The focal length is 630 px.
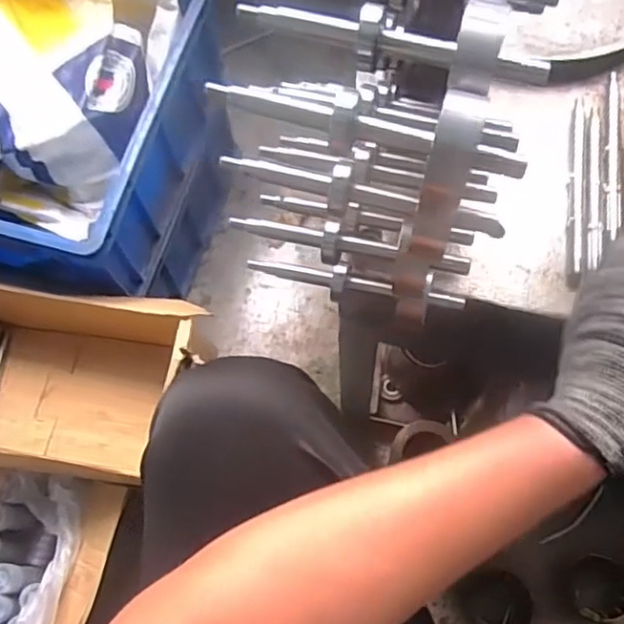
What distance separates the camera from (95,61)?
824mm

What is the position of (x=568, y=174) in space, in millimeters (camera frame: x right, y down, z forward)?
(212, -108, 526)

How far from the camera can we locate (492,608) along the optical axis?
29.26 inches

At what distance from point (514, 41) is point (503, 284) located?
0.22m

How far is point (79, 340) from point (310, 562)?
61.0 centimetres

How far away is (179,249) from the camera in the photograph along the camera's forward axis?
3.066ft

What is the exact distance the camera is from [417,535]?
12.71 inches

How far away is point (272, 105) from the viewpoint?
1.141 feet

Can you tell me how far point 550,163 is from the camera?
1.752 ft

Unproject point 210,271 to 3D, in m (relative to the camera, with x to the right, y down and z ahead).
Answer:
(-0.153, -0.053, 1.004)

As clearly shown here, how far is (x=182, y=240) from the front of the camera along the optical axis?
0.94 m

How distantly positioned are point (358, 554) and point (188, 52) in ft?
2.29

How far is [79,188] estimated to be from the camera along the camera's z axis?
2.817 feet

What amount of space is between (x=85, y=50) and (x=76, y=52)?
16 mm

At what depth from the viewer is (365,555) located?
32.0cm

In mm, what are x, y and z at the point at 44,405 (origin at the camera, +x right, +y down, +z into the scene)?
(-341, 128, 821)

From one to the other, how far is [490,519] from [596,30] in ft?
1.47
